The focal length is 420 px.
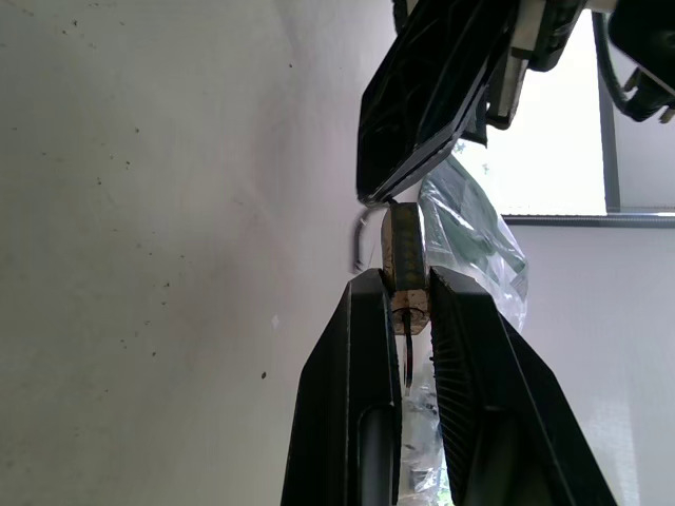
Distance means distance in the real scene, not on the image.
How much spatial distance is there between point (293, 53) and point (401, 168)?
0.533 feet

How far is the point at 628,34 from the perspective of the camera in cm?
11.3

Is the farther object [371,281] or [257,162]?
[257,162]

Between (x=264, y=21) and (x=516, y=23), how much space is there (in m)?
0.131

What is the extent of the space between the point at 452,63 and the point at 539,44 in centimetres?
3.5

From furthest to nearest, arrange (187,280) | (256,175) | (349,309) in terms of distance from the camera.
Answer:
1. (256,175)
2. (187,280)
3. (349,309)

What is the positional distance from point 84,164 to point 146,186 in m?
0.021

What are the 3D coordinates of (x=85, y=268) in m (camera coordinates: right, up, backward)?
(-0.065, -0.005, -0.109)

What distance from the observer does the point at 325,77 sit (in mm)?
272

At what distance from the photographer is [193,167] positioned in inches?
5.92

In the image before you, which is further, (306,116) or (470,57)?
(306,116)

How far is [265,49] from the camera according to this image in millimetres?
201

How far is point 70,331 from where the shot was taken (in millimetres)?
104

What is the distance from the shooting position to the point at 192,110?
0.492 ft

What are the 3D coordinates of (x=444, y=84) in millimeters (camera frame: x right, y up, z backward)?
(26, 39, -98)

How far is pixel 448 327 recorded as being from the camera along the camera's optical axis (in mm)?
74

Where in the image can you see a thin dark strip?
[406, 364]

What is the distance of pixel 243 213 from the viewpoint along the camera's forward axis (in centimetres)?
18.2
